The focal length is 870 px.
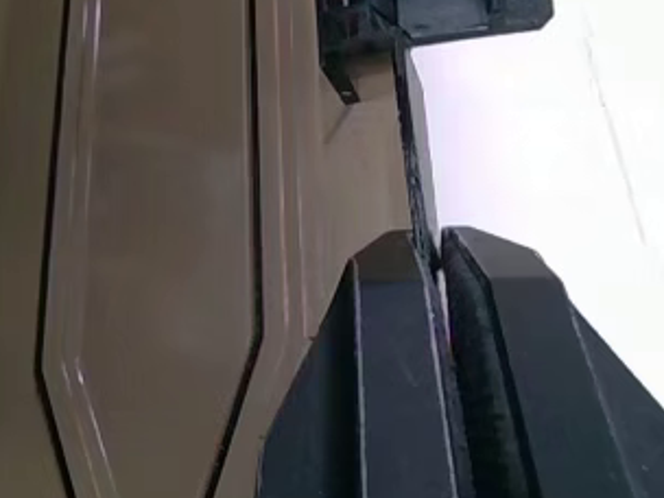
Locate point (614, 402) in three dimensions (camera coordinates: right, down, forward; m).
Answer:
(0.022, 0.012, 0.068)

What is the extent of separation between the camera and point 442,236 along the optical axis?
93 millimetres

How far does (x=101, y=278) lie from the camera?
145 millimetres

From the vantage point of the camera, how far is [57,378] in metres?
0.137

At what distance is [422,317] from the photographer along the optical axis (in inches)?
2.93

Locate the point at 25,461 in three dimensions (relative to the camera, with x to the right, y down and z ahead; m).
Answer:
(-0.047, 0.032, 0.131)

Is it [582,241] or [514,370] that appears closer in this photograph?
[514,370]

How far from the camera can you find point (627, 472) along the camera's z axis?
6.3 centimetres

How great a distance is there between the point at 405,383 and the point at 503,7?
6.9 centimetres

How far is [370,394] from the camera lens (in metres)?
0.067

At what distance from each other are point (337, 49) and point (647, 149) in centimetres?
20.9

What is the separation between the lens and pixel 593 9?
1.022 feet

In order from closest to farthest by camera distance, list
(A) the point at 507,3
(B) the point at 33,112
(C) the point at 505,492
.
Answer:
(C) the point at 505,492
(A) the point at 507,3
(B) the point at 33,112

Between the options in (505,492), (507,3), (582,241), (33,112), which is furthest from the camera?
(582,241)

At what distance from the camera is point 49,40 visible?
0.521 ft

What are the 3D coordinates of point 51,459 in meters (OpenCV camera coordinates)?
(-0.043, 0.032, 0.132)

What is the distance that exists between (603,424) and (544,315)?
0.46 inches

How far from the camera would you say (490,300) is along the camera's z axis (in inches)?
3.00

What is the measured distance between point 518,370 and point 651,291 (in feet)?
0.728

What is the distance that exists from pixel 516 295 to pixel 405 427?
18 mm

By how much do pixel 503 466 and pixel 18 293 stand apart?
0.327ft

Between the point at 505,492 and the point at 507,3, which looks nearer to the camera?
the point at 505,492
